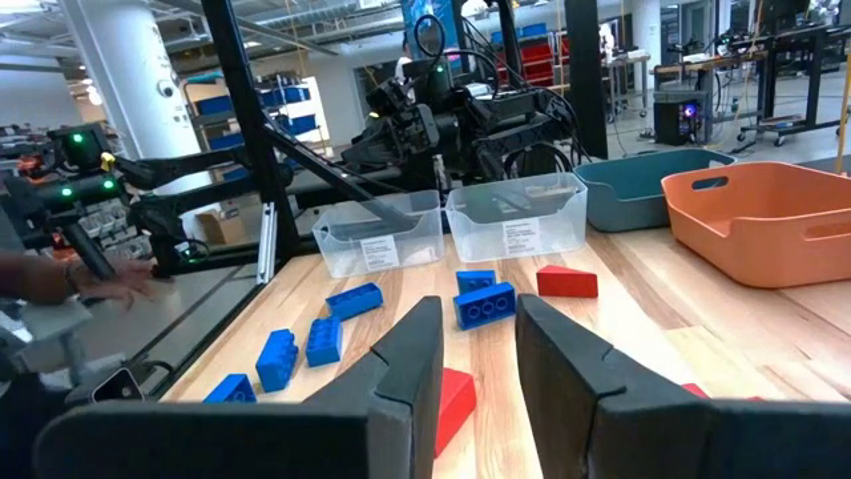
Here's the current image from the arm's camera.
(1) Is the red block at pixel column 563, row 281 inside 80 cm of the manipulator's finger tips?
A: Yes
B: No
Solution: A: Yes
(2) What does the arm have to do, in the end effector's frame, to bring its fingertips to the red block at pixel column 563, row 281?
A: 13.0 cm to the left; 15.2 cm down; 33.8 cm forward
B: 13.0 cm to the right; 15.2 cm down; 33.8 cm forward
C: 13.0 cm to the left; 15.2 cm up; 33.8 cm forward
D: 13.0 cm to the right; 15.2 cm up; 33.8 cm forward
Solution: B: 13.0 cm to the right; 15.2 cm down; 33.8 cm forward
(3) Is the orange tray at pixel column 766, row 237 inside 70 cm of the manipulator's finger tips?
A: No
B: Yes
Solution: B: Yes
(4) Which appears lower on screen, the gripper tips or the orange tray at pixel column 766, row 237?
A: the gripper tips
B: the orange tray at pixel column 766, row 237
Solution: A: the gripper tips
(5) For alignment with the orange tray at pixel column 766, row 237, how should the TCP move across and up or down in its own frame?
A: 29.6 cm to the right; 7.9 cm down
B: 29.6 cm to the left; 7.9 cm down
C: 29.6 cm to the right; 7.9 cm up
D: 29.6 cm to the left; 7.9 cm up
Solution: A: 29.6 cm to the right; 7.9 cm down
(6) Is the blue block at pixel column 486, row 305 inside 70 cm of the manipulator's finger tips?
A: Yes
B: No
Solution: A: Yes
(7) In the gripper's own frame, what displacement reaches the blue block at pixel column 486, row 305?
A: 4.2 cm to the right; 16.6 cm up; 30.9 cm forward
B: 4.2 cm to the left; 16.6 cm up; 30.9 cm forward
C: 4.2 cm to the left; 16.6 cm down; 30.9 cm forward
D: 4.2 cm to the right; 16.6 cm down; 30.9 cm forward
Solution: D: 4.2 cm to the right; 16.6 cm down; 30.9 cm forward
